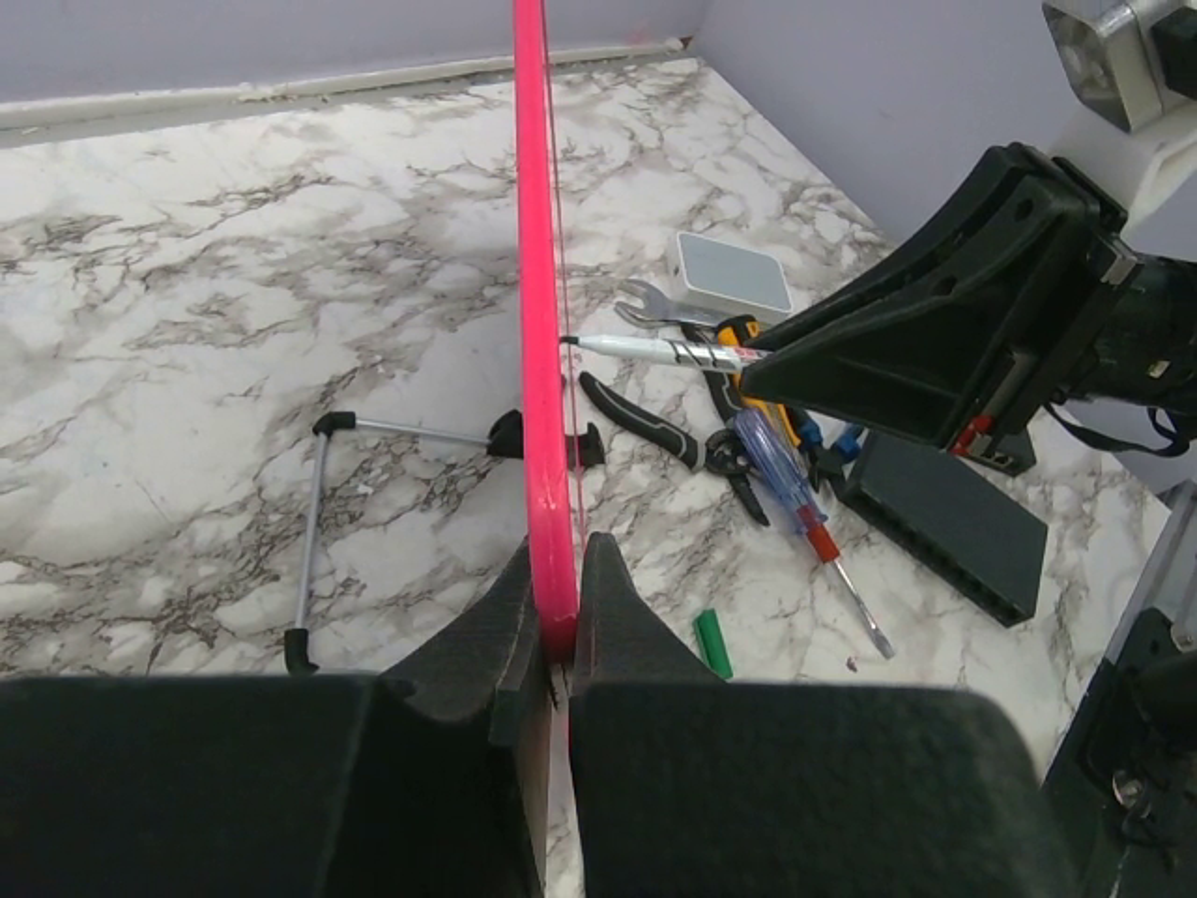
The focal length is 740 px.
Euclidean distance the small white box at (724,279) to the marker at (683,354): 0.34 meters
